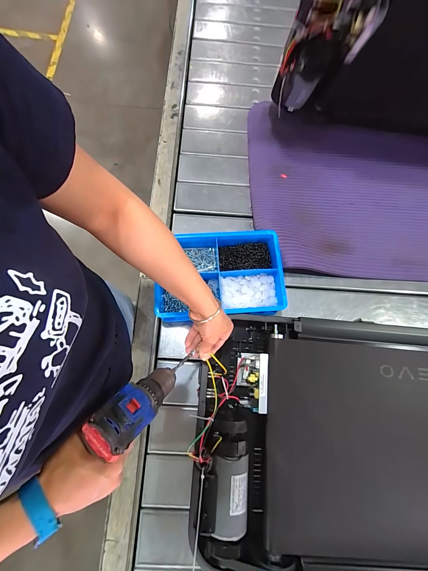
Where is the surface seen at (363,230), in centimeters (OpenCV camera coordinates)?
(41.9, -15.6, 70.5)

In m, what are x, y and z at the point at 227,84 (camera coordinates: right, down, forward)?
(0.045, -0.679, 0.837)

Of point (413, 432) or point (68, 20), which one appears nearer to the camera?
point (413, 432)

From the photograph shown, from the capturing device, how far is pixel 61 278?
19.6 centimetres

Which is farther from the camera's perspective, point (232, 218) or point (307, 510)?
point (232, 218)

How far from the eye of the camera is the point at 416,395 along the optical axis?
0.543m

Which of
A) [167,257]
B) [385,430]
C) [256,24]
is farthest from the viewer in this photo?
[256,24]

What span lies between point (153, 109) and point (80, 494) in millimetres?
1907

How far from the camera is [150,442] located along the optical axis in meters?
0.563

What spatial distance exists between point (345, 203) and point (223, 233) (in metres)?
0.390

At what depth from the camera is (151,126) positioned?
64.27 inches

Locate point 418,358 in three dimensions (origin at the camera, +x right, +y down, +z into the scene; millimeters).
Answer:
(449, 159, 556)

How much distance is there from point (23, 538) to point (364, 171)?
3.282 ft

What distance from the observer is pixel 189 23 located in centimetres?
86.9

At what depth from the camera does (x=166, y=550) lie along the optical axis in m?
0.517

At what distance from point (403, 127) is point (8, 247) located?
104.1 centimetres

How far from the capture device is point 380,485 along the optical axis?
50.3 centimetres

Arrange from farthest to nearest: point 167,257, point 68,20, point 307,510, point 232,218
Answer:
point 68,20 → point 232,218 → point 307,510 → point 167,257

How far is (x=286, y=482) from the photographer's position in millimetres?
505

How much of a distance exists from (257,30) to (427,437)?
1.304 m

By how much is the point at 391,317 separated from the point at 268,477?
1.593 ft

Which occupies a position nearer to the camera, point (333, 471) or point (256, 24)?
point (333, 471)

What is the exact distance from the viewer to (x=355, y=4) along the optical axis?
18.45 inches
